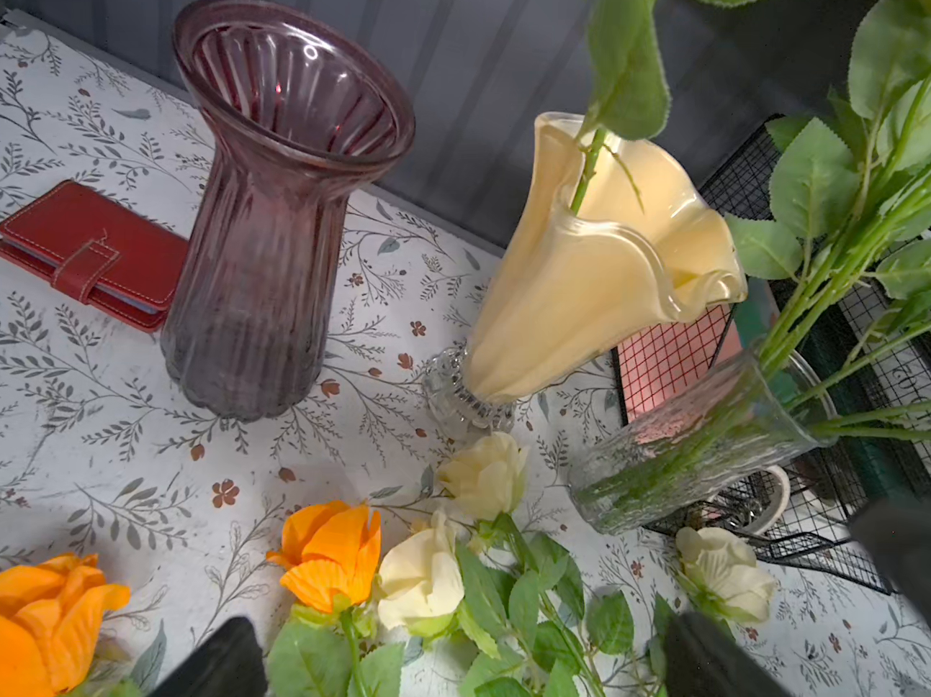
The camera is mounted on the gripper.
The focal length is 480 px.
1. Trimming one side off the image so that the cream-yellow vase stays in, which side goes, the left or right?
Left
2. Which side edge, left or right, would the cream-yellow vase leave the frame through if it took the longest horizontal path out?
Left
